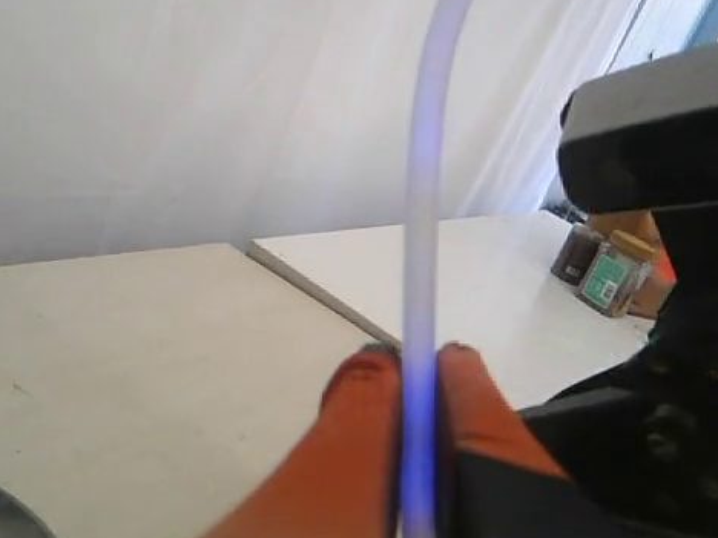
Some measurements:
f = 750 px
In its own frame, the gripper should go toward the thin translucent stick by 0.0 inches to the left and 0.5 inches up.
